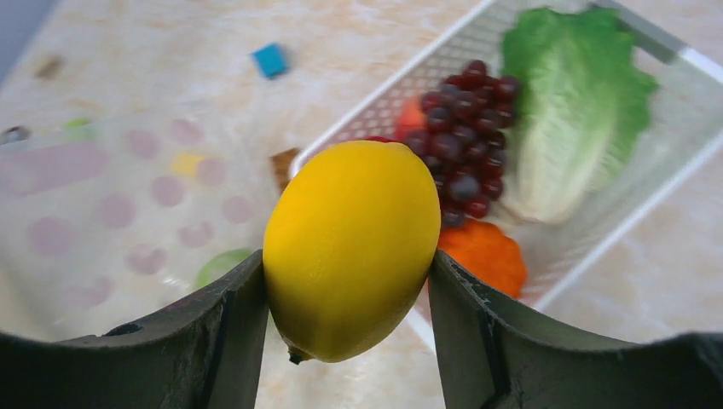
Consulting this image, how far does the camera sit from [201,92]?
455mm

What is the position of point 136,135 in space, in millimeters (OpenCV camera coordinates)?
(-279, -89, 454)

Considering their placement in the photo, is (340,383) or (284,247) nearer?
(284,247)

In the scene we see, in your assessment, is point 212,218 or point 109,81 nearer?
point 212,218

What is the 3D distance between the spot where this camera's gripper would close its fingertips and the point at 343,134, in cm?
18.9

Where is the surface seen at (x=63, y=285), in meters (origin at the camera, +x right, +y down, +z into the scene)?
(-0.337, 0.089, 0.412)

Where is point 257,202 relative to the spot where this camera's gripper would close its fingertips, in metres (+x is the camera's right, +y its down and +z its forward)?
(-0.109, -0.025, 0.250)

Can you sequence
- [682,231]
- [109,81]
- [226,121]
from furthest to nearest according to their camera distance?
[109,81]
[226,121]
[682,231]

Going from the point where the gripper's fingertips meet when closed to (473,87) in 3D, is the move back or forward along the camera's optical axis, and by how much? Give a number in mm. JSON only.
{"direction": "forward", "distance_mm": 137}

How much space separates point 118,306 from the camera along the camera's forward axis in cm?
39.3

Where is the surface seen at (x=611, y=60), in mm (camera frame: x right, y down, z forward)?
(192, -113, 279)

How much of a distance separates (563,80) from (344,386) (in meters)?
0.312

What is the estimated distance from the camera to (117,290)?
0.399 m

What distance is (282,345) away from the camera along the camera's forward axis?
352 mm

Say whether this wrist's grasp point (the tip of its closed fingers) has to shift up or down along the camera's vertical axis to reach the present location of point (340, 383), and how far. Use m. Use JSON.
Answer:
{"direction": "down", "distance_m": 0.140}

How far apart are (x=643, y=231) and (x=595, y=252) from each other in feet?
0.392

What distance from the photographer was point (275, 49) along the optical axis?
42.0cm

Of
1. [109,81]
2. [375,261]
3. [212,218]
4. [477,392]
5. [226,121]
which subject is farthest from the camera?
[109,81]

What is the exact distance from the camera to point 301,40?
451 mm

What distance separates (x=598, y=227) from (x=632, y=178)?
2.33 inches

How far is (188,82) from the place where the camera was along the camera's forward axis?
1.521 ft

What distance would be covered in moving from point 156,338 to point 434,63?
320 millimetres

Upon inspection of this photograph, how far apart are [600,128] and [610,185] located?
96 millimetres

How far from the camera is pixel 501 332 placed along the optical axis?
7.4 cm

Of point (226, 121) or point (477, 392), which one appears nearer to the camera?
point (477, 392)

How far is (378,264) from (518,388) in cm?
5.4

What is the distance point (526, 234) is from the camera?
34.2 cm
